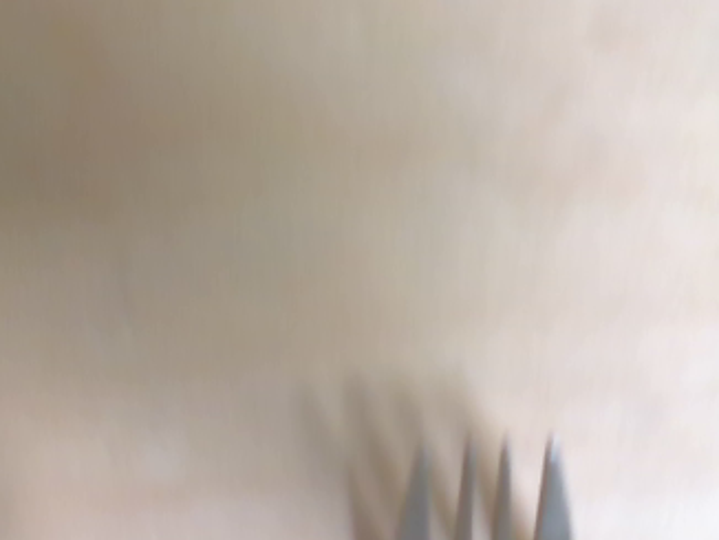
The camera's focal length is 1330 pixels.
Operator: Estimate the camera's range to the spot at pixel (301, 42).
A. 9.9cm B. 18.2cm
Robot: B
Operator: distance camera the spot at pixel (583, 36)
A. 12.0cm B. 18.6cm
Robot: B
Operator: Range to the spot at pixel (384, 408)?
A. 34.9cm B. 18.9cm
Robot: B
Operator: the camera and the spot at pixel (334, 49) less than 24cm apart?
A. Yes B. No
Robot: A
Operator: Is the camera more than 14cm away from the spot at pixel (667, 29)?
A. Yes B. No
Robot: A
